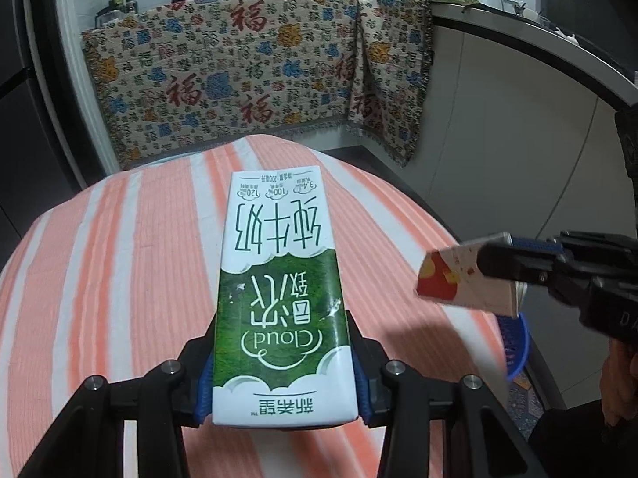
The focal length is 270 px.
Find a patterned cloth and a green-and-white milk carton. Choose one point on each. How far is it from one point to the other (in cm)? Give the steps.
Patterned cloth: pixel (252, 85), depth: about 81.2 cm
Green-and-white milk carton: pixel (282, 308), depth: about 9.5 cm
Offset in the image plane: about 57.2 cm
Depth offset = 81.2 - 9.5 = 71.7 cm
Straight-line distance = sqrt(offset in the image plane^2 + depth offset^2) = sqrt(57.2^2 + 71.7^2) = 91.7 cm
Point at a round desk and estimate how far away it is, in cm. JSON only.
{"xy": [110, 273], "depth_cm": 26.1}
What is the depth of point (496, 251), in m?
0.099
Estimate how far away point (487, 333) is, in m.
0.191
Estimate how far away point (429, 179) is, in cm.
82.1
